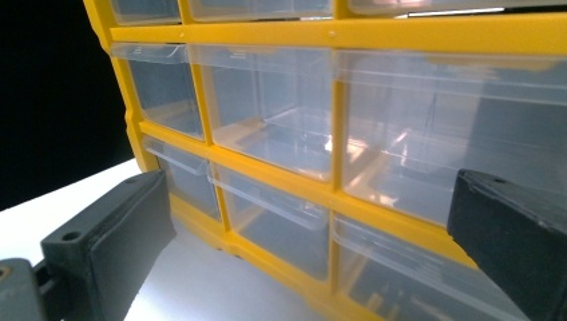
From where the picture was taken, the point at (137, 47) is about 246 millimetres away.
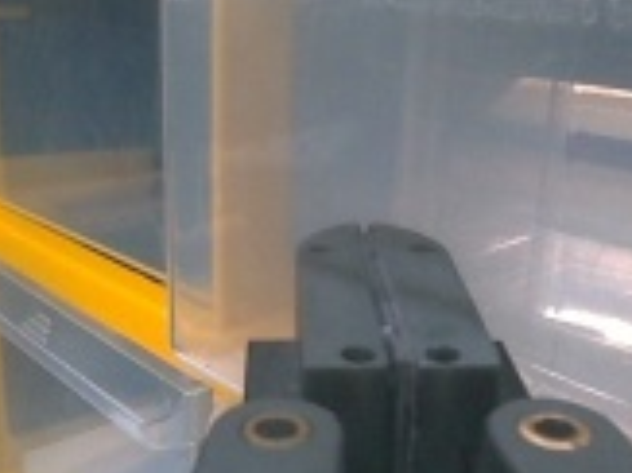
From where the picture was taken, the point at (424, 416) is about 84 millimetres away.
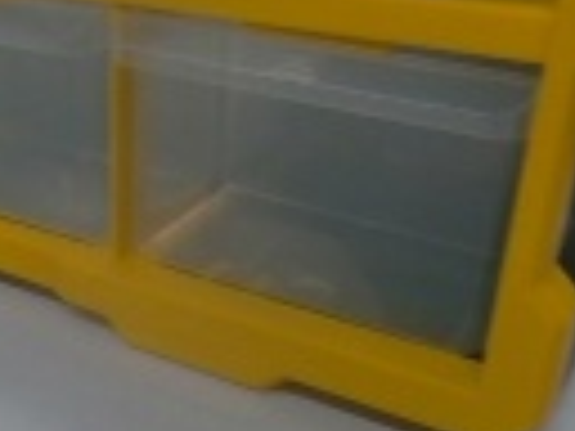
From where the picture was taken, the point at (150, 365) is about 304 millimetres away.
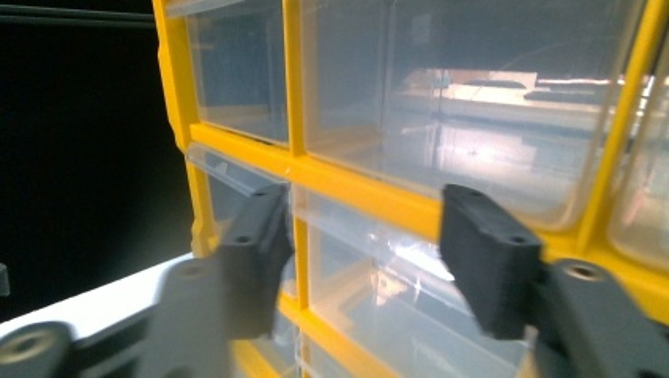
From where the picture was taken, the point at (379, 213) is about 135 millimetres away.
